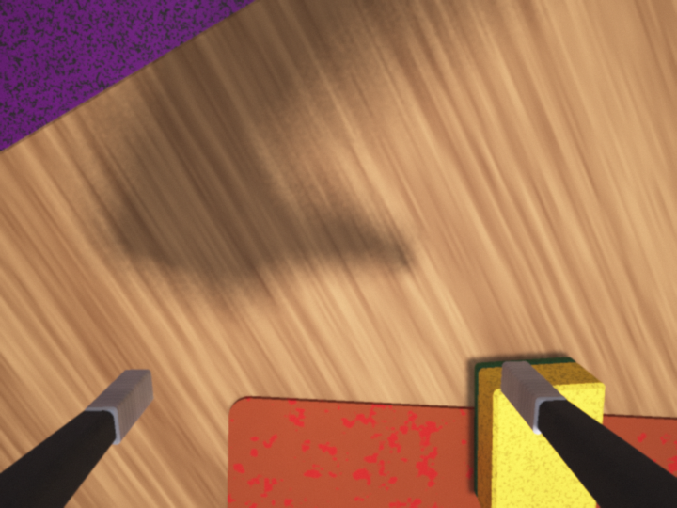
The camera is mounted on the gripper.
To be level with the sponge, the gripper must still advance 0.076 metres.
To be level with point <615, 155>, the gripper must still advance 0.107 metres.
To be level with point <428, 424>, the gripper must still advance 0.109 metres.
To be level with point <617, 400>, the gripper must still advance 0.110 metres.
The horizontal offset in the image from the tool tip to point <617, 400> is 0.173 metres right.
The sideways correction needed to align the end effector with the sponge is 0.100 metres right.
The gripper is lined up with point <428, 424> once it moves 0.060 metres right and 0.085 metres down.
